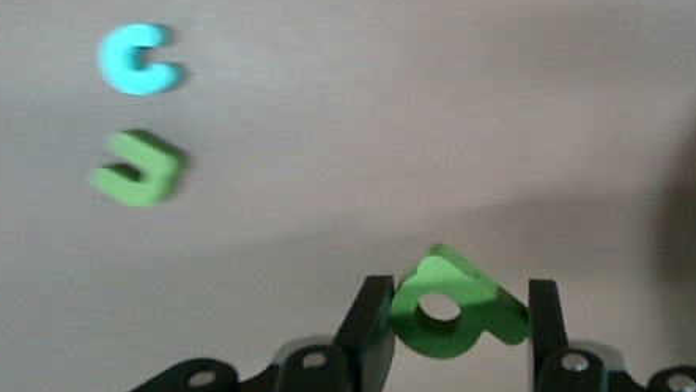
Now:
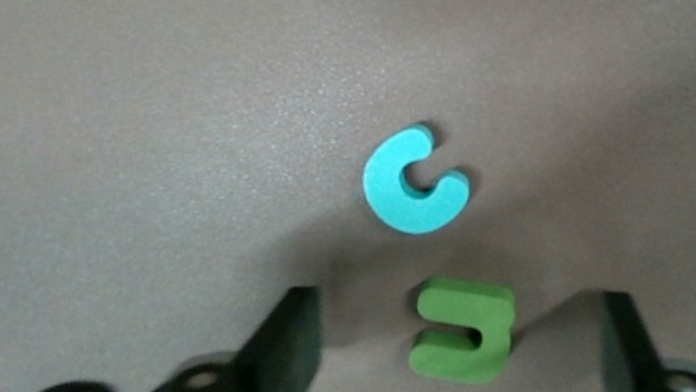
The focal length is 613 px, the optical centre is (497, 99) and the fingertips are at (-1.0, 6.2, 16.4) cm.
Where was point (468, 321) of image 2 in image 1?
[136, 161]
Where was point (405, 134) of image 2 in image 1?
[140, 25]
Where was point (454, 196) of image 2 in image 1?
[162, 77]
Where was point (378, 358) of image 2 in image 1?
[66, 165]
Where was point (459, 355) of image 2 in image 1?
[121, 181]
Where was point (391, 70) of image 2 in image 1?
out of view
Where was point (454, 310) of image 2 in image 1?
[129, 151]
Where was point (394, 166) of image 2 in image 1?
[124, 43]
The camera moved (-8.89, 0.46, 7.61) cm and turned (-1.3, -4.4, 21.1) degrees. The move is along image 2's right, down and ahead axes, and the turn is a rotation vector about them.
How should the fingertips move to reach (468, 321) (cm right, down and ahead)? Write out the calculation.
Same point in image 1: (136, 161)
Lens distortion: small
Corrected for the turn = (136, 161) rotated by (1.3, 4.4, -21.1) degrees = (238, 257)
Shift in x = 238 - 468 = -230 px
Pixels from centre = 238 - 497 = -259 px
Depth = (focal length * move right - pixels from centre * move ahead) / shift = (613 * (-8.89) - (-259) * 7.61) / (-230) = (-5449.57 - (-1970.99)) / (-230) = -3478.58 / (-230) = 15.1 cm
Right of the camera = (x - centre x) * depth / focal length = (468 - 497) * 15.1 / 613 = -0.7 cm
Down from the camera = (y - centre y) * depth / focal length = (321 - 99) * 15.1 / 613 = 5.5 cm
Offset = (right, down, depth) - fingertips = (-0.7, 5.5, 15.1) - (-1.0, 6.2, 16.4) = (0.3, -0.7, -1.3) cm
Between the fingers? yes
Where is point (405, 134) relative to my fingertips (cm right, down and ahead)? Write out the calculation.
Same point in image 1: (140, 25)
Lens distortion: small
Corrected for the turn = (140, 25) rotated by (1.3, 4.4, -21.1) degrees = (194, 134)
Shift in x = 194 - 405 = -211 px
Pixels from centre = 194 - 497 = -303 px
Depth = (focal length * move right - pixels from centre * move ahead) / shift = (613 * (-8.89) - (-303) * 7.61) / (-211) = (-5449.57 - (-2305.83)) / (-211) = -3143.74 / (-211) = 14.9 cm
Right of the camera = (x - centre x) * depth / focal length = (405 - 497) * 14.9 / 613 = -2.2 cm
Down from the camera = (y - centre y) * depth / focal length = (134 - 99) * 14.9 / 613 = 0.9 cm
Offset = (right, down, depth) - fingertips = (-2.2, 0.9, 14.9) - (-1.0, 6.2, 16.4) = (-1.2, -5.3, -1.5) cm
Between the fingers? no
